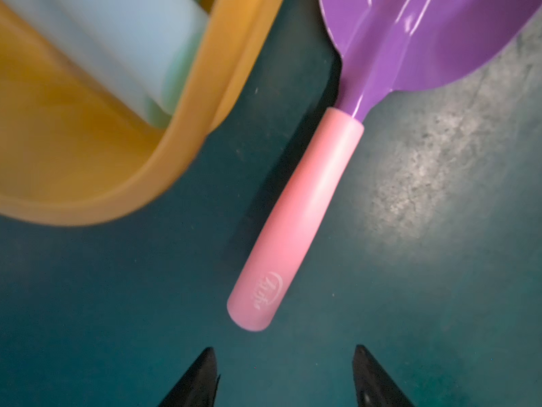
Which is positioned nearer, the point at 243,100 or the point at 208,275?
the point at 243,100

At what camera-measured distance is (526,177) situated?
9.8 cm

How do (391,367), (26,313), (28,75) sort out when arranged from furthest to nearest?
1. (26,313)
2. (391,367)
3. (28,75)

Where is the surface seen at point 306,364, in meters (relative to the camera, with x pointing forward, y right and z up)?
(0.170, 0.027, -0.117)

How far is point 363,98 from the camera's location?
0.087 metres

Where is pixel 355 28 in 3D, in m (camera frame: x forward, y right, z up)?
(0.083, 0.031, 0.059)

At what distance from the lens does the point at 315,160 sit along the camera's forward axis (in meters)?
0.090

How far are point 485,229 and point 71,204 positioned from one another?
17.1 cm

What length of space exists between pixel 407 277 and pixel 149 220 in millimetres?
154

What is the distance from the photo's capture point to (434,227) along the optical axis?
0.113 meters

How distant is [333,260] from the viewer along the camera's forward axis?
0.424 ft

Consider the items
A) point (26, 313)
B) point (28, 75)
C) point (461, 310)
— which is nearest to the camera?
point (28, 75)

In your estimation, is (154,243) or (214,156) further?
(154,243)

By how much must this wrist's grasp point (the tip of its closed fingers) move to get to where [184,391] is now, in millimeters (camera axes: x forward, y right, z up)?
(-24, -32, 1)

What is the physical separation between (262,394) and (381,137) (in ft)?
0.702

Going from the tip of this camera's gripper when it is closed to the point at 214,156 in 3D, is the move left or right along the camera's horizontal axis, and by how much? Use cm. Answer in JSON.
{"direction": "left", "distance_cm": 3.4}

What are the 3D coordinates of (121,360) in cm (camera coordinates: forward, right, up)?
(20.3, -13.1, -13.0)

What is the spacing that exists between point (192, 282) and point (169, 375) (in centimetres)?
11.1

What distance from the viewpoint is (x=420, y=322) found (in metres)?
0.139

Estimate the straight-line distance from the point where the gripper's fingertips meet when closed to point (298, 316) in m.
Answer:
0.062

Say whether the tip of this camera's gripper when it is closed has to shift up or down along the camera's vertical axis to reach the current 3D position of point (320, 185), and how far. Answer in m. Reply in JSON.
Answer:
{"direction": "up", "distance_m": 0.061}

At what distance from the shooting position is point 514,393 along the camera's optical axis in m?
0.151

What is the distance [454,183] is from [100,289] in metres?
0.230

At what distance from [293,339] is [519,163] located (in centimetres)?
15.9

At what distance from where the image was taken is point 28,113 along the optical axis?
8.7cm

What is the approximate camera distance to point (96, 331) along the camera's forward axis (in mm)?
191

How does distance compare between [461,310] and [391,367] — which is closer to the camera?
[461,310]
